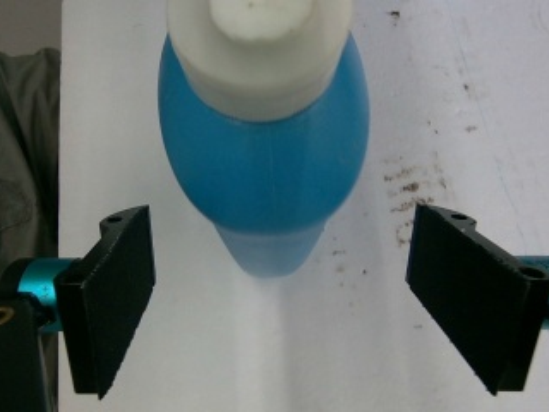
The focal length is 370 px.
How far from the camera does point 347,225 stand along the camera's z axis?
0.820 ft

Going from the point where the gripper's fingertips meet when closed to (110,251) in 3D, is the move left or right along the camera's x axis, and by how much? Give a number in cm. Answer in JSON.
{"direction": "left", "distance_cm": 3.3}

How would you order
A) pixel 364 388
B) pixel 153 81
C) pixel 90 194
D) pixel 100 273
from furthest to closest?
pixel 153 81 → pixel 90 194 → pixel 364 388 → pixel 100 273

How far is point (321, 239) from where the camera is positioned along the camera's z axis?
0.812 ft

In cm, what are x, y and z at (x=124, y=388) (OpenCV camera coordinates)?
(-9.3, 11.3, 22.2)

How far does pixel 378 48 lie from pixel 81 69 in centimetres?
22.5

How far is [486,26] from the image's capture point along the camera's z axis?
11.35 inches

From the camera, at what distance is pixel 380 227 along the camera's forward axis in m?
0.25

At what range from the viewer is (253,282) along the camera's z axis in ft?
0.79

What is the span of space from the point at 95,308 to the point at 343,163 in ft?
0.20

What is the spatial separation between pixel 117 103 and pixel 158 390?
7.88 inches

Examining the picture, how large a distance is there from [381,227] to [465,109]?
4.17 inches

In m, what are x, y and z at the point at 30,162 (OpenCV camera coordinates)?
(-0.205, -0.037, 0.295)

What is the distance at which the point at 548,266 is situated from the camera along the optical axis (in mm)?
79

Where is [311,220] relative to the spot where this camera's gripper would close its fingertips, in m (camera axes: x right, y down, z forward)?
(0.010, -0.003, -0.020)

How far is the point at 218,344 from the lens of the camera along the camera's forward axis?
0.23 meters

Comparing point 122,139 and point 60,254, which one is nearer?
point 60,254

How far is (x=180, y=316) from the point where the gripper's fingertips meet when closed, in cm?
14.9

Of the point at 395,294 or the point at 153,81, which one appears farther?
the point at 153,81

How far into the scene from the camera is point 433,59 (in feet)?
0.92

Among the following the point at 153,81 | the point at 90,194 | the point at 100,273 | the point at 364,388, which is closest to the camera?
the point at 100,273

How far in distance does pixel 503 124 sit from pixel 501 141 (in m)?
0.01

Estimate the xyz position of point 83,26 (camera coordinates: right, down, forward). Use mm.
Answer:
(-153, -143, 284)

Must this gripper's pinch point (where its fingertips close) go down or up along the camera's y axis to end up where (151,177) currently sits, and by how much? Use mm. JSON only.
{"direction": "up", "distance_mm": 26}

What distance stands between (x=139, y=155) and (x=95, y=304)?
0.687 ft

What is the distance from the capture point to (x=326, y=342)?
232mm
